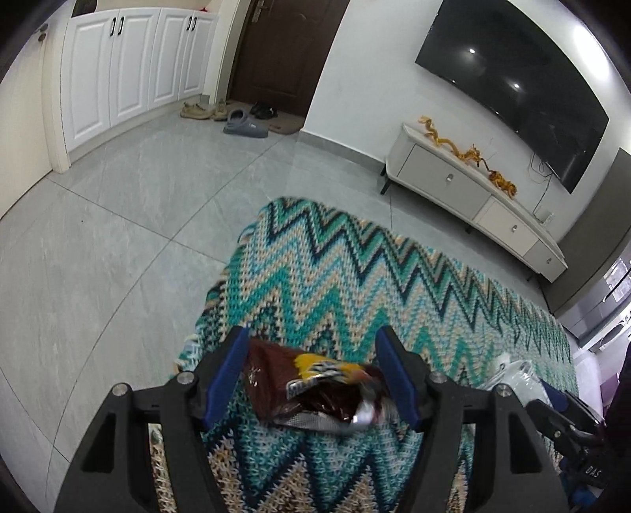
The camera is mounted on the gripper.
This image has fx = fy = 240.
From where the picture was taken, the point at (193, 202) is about 87.4 cm away.
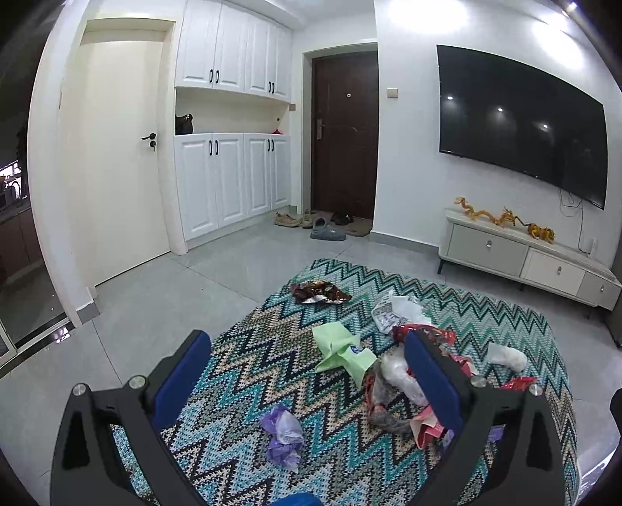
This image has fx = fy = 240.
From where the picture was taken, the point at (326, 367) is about 28.1 cm away.
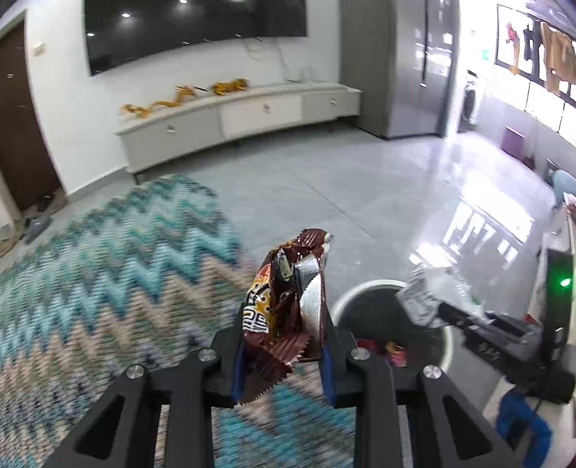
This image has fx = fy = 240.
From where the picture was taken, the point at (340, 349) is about 8.1 cm away.
